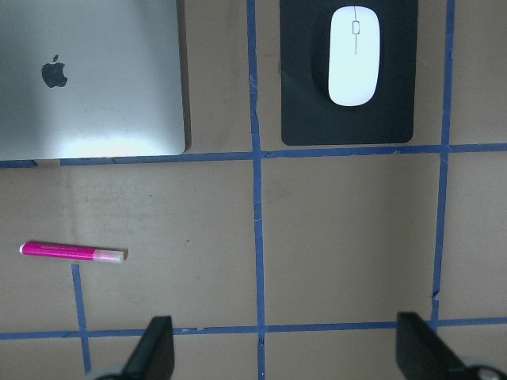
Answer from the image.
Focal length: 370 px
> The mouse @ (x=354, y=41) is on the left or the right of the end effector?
Right, I think.
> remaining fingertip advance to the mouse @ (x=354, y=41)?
Looks like 0.287 metres.
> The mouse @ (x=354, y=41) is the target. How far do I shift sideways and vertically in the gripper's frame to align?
Move the gripper 0.101 metres to the right and 0.198 metres up.
